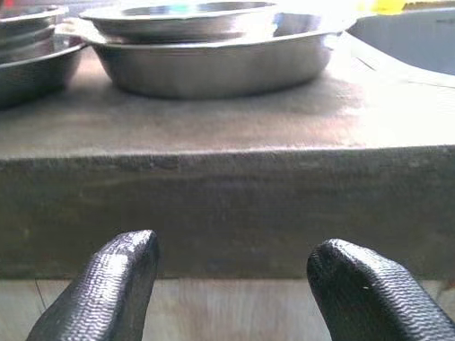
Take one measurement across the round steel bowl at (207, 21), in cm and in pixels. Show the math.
Physical span ≈ 10.5 cm
Endpoints: (95, 26), (274, 19)
Apparent span = √((274 − 95)² + (26 − 19)²) = 179 px
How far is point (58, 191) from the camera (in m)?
0.171
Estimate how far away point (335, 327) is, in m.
0.087
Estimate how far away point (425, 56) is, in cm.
57.9
